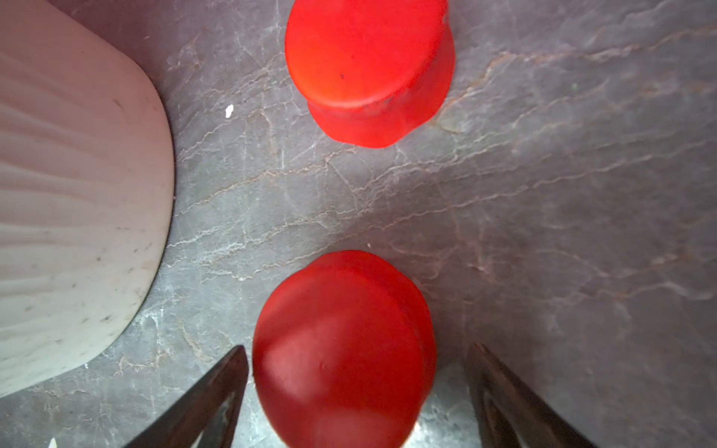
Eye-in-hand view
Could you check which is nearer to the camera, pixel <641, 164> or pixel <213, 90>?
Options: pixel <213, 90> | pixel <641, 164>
pixel <641, 164>
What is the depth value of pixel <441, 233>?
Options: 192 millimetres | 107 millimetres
107 millimetres
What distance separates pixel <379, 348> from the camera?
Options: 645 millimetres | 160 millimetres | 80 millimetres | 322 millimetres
80 millimetres
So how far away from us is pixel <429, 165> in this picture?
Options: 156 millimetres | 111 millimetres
111 millimetres
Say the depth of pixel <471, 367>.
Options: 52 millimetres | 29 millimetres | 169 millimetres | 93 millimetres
93 millimetres
